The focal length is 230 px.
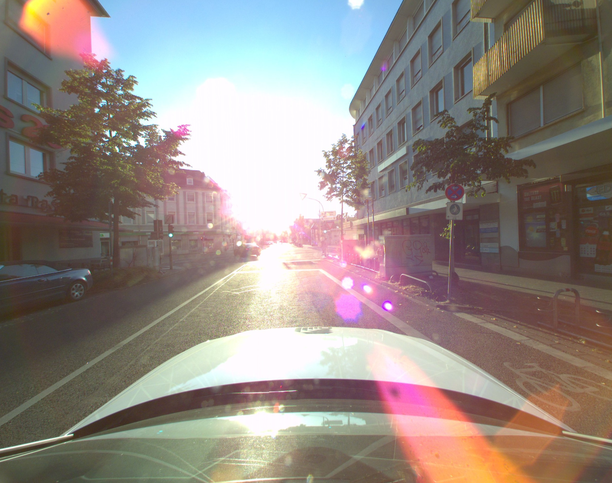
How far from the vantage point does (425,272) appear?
29.8 ft

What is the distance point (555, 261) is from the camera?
7.53 meters

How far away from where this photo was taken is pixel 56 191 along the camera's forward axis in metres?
9.58

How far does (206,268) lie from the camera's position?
14691mm

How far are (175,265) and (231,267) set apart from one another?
319 inches

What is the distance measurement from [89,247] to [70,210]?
4.81 metres

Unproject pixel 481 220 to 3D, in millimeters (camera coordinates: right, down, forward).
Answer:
(7592, -861, 10182)

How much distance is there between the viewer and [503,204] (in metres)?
9.18

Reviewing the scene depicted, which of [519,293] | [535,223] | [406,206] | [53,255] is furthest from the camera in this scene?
[406,206]

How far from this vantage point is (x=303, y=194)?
21703mm

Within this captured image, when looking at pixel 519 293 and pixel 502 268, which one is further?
pixel 502 268

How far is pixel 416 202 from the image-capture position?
49.1ft

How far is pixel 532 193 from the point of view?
8155mm

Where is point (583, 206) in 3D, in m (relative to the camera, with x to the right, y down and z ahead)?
(8.10, -0.99, 6.80)

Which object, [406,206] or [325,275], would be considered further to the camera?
[406,206]

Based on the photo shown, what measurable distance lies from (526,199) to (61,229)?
18211mm

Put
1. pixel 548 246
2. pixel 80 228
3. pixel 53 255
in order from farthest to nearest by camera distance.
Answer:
1. pixel 53 255
2. pixel 80 228
3. pixel 548 246

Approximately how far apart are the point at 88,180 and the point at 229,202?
41945 mm

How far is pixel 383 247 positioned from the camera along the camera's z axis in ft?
29.4

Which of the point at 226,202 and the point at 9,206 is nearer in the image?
the point at 9,206

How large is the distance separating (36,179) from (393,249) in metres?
16.3

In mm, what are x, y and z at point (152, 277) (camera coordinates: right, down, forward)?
(-7565, 1776, 11011)

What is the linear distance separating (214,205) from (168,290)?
36112 mm
